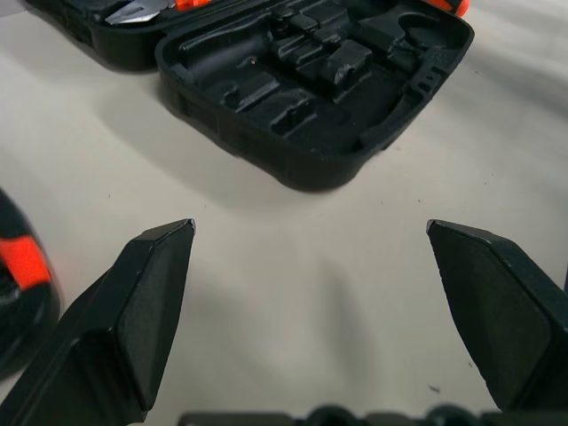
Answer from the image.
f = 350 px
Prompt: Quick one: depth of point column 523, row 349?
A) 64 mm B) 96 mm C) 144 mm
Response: A) 64 mm

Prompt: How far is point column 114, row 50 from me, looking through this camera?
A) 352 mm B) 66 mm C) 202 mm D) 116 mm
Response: C) 202 mm

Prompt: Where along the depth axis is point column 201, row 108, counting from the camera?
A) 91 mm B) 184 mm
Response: B) 184 mm

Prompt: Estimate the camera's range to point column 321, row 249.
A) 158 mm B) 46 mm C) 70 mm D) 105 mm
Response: A) 158 mm

